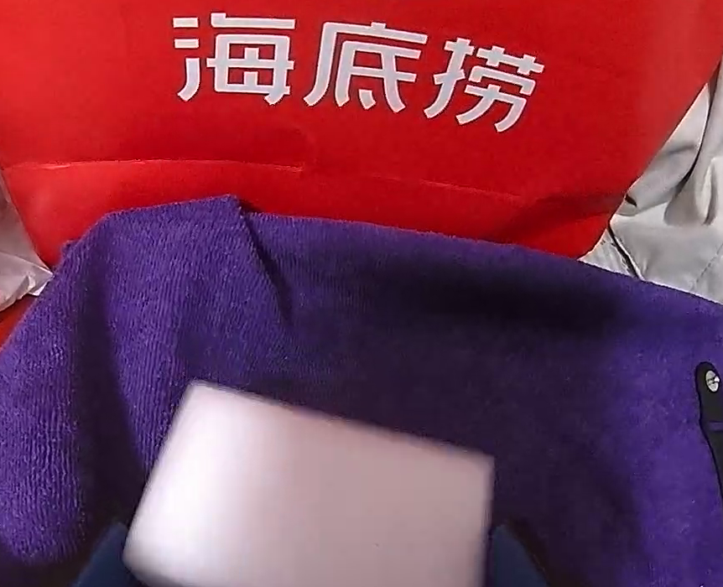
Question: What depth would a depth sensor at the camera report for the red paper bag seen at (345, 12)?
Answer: 11.2 centimetres

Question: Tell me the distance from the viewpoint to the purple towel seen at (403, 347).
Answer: 17.9 centimetres

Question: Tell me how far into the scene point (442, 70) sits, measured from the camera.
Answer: 12.7 centimetres

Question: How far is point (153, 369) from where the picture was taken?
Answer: 13.8 centimetres

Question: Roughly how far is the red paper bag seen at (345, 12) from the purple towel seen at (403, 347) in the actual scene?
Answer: 11.2 centimetres

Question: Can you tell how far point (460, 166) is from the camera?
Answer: 15.6 centimetres

